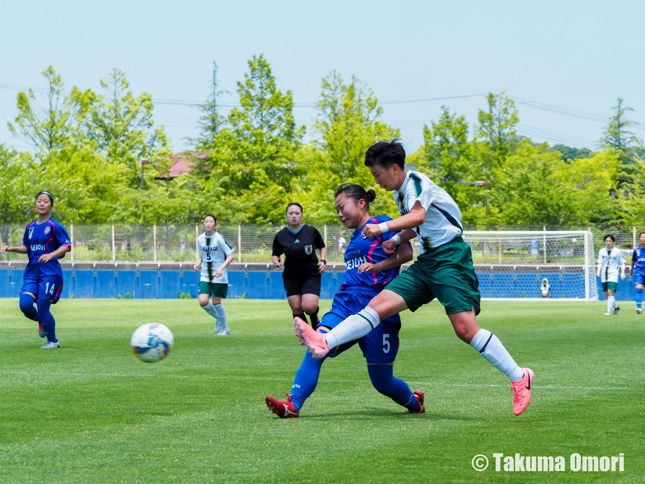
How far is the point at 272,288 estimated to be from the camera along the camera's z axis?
32.8 m

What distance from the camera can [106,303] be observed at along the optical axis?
78.9 feet

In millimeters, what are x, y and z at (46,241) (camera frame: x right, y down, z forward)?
(-3922, -10, 10469)

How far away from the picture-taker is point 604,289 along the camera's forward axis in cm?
1953

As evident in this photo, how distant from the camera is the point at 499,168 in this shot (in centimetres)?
4634

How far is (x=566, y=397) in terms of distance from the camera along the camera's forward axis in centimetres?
617

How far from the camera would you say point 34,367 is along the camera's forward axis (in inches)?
330

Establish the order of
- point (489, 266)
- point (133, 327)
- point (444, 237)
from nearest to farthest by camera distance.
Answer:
1. point (444, 237)
2. point (133, 327)
3. point (489, 266)

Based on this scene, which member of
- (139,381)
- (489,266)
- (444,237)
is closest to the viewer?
(444,237)

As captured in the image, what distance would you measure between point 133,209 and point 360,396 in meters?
39.2

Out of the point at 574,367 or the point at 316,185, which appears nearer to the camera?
the point at 574,367

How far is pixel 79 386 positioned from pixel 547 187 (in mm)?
37018

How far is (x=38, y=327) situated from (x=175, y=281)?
59.7 ft

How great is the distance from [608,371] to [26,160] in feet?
136

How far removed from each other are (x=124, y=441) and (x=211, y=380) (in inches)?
115

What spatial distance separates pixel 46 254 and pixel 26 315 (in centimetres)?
92

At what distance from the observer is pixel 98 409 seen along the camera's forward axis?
5684 millimetres

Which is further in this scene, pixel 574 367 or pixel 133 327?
pixel 133 327

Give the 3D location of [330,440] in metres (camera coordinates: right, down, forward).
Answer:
(0.05, 1.21, 4.50)

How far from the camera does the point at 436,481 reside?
11.6 ft

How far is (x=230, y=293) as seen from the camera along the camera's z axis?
32.1 metres

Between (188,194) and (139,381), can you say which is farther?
(188,194)

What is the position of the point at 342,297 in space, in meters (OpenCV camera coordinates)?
(0.15, 0.43, 5.64)
